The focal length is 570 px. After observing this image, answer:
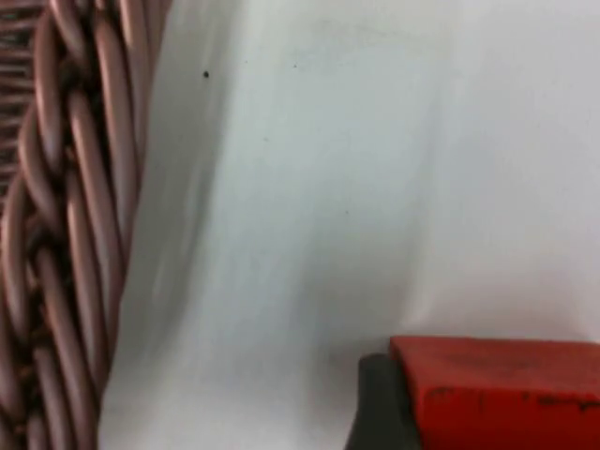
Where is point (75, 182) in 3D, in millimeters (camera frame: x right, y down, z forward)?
(-31, -8, 79)

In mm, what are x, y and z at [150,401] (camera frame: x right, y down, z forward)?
(-37, 40, 144)

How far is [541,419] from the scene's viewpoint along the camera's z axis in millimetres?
88

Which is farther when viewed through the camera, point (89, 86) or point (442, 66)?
point (442, 66)

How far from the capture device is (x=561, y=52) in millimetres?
136

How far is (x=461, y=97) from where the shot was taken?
13.8 centimetres

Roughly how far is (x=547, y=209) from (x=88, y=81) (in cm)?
10.5

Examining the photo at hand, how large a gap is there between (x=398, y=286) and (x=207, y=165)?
56 mm

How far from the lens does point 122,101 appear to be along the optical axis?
0.263 feet

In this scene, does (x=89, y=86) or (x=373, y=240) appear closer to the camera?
(x=89, y=86)

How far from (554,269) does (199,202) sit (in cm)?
8.7

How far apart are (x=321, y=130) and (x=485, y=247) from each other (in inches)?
1.92

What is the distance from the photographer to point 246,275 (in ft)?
0.466

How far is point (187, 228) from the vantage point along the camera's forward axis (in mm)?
144

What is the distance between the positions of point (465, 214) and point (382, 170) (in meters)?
0.022

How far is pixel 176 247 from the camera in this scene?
144 millimetres

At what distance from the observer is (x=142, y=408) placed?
0.144m

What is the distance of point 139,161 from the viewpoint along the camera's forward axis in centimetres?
8.5

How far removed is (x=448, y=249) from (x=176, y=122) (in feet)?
0.244

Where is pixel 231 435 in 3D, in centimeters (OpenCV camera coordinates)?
(-1.7, 4.8, 14.2)

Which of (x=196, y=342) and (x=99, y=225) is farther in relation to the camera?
(x=196, y=342)
